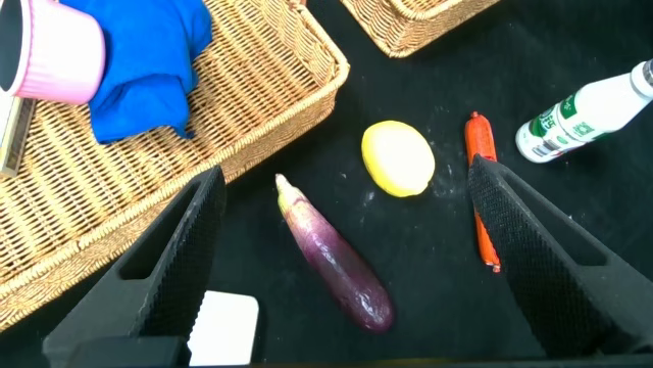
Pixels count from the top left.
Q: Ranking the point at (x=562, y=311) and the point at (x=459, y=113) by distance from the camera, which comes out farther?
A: The point at (x=459, y=113).
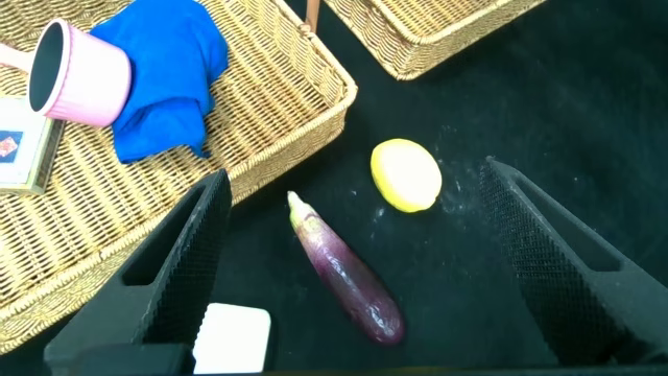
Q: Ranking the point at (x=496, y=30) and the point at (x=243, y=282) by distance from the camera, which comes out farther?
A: The point at (x=496, y=30).
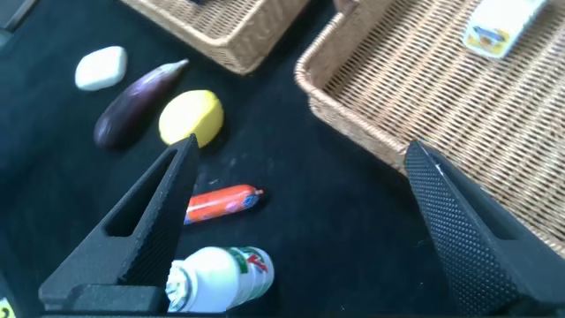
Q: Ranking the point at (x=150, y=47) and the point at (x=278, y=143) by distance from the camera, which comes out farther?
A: The point at (x=150, y=47).
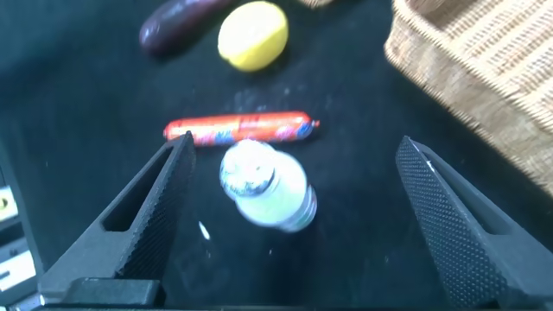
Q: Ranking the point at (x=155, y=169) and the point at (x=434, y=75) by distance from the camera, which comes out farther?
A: The point at (x=434, y=75).
